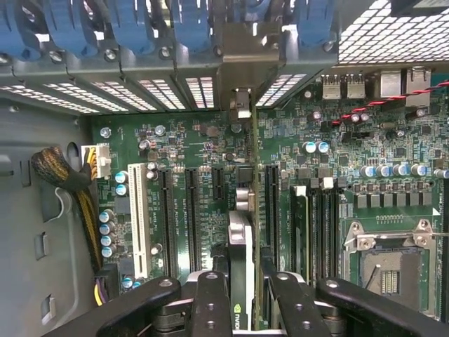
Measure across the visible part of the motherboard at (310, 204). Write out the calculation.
Actual size: about 27.3 cm
Opposite edges: (99, 202), (443, 206)
Size in the image = sqrt((443 - 99)^2 + (206 - 202)^2) = 344 px
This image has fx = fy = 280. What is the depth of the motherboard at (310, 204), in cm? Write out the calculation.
Distance = focal length * actual size / size in the image = 280 * 27.3 / 344 = 22.2 cm
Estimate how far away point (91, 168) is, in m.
0.179
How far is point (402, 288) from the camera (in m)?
0.222
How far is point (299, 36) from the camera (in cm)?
9.5
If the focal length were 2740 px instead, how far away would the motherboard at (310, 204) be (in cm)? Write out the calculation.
Distance = focal length * actual size / size in the image = 2740 * 27.3 / 344 = 217.4 cm
